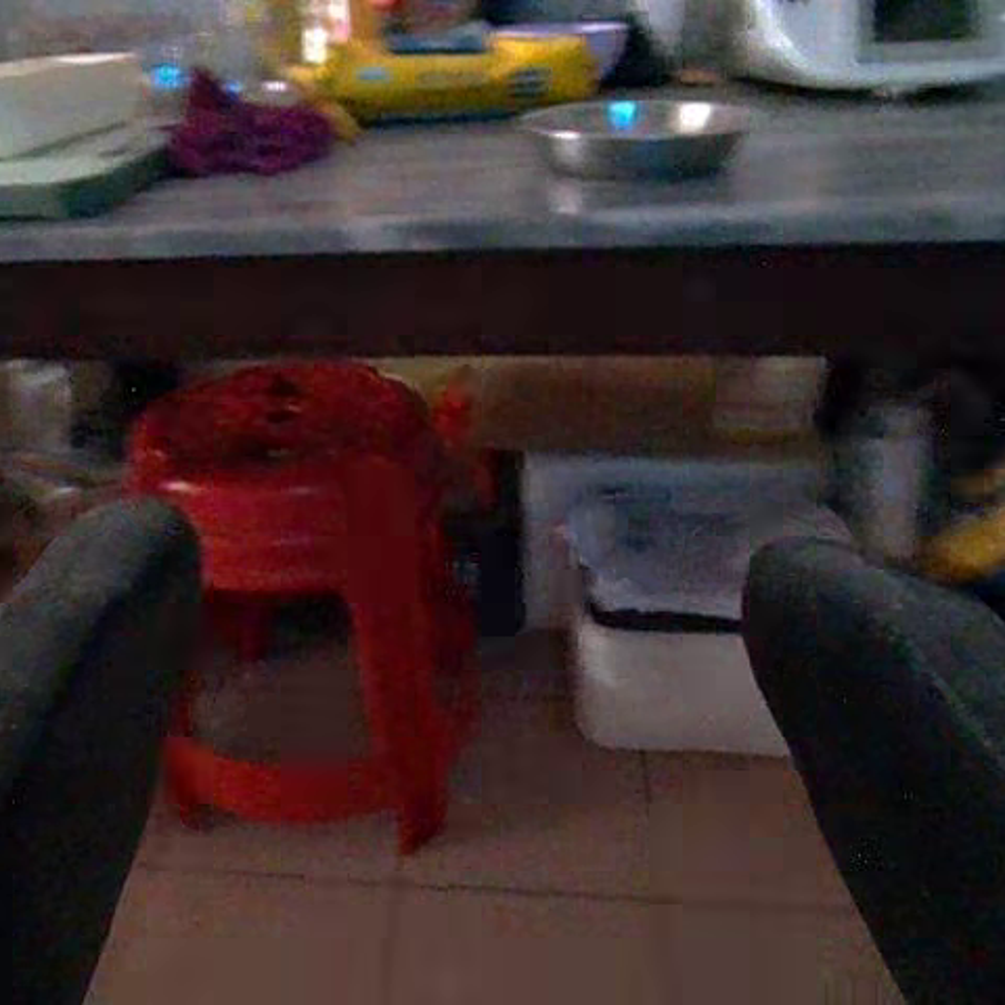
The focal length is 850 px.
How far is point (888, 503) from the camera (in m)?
0.95
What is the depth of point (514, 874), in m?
0.91
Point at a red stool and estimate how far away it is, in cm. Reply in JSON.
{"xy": [304, 470], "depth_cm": 75.2}
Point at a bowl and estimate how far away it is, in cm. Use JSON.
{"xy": [566, 137], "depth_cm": 52.2}
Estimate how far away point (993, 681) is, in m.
0.07
